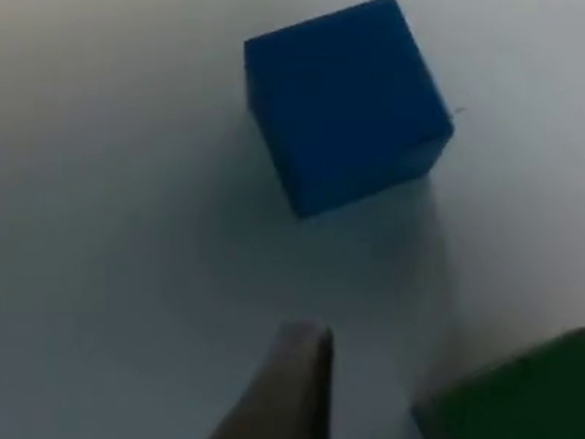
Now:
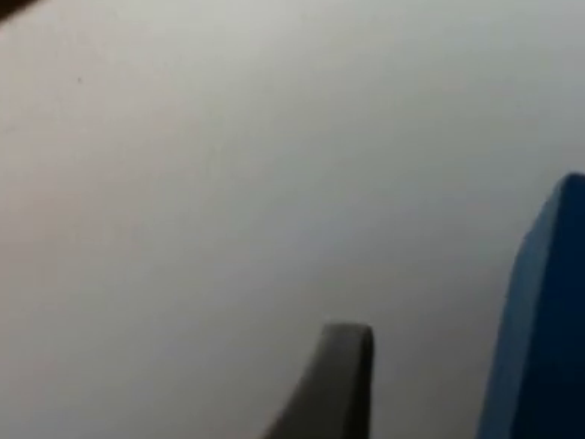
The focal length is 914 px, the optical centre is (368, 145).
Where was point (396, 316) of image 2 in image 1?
[224, 19]
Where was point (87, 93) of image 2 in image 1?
out of view
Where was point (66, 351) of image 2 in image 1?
[38, 11]
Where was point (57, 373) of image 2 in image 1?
[32, 21]
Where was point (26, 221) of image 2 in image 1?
out of view
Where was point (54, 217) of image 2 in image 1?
out of view
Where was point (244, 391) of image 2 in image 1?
[135, 44]
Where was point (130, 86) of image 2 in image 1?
out of view
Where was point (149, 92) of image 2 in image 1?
out of view
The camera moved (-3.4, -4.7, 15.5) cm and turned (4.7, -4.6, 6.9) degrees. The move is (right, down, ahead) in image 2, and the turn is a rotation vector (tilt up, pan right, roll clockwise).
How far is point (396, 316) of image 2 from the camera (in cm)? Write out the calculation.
Match in image 1: (224, 19)
Lens distortion: small
With the camera's turn undone = (224, 19) rotated by (-4.7, 4.6, -6.9) degrees = (290, 109)
Shift in y = 109 - 316 = -207 px
Pixels from centre = 109 - 145 = -36 px
Depth = (focal length * move down - pixels from centre * move ahead) / shift = (914 * (-4.7) - (-36) * 15.5) / (-207) = (-4295.8 - (-558)) / (-207) = -3737.8 / (-207) = 18.1 cm
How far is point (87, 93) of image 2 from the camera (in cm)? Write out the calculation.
Match in image 1: out of view, so can't triangulate
Estimated depth ≈ 20.0 cm
